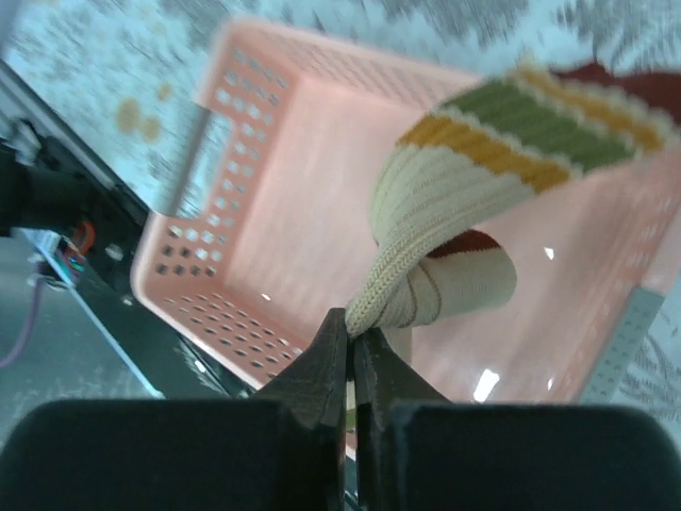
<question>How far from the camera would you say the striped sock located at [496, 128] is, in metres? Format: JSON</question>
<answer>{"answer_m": 0.161}</answer>
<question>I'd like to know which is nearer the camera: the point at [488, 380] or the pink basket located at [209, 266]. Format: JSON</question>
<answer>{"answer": "point at [488, 380]"}</answer>
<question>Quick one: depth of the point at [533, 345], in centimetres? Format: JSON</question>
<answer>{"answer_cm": 28.3}</answer>
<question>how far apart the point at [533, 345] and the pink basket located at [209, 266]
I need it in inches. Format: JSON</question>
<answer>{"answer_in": 9.9}</answer>
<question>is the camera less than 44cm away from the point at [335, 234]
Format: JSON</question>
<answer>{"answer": true}</answer>
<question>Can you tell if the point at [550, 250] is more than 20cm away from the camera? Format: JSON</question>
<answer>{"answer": true}</answer>
